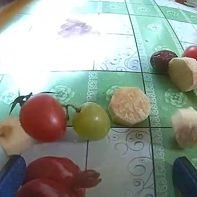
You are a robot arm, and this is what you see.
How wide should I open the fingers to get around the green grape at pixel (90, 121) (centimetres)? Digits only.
2.4
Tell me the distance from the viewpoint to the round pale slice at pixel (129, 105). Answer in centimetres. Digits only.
12.6
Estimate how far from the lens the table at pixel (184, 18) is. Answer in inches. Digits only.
9.9
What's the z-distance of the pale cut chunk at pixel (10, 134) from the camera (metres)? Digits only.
0.099
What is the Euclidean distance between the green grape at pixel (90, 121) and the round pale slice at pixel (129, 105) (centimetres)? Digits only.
3.2
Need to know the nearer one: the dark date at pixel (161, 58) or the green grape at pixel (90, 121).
green grape
